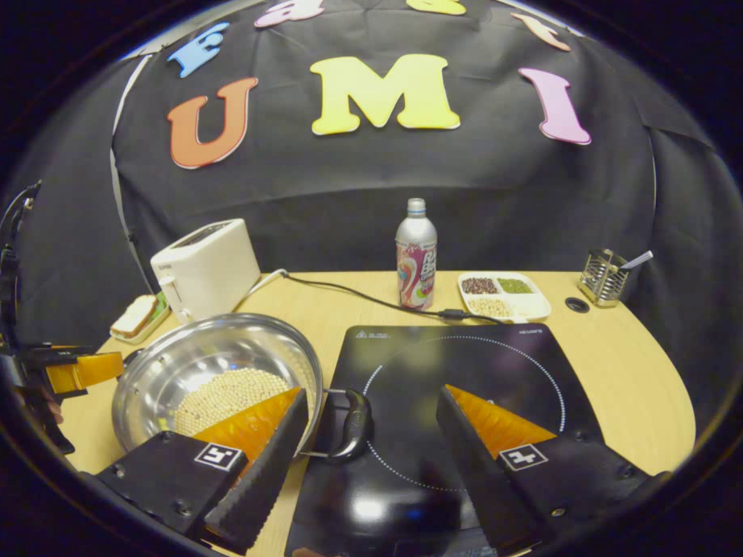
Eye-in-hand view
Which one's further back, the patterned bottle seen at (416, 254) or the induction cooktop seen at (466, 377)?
The patterned bottle
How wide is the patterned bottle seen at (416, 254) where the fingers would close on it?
62 mm
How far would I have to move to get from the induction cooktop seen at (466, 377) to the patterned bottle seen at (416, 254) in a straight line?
216 mm
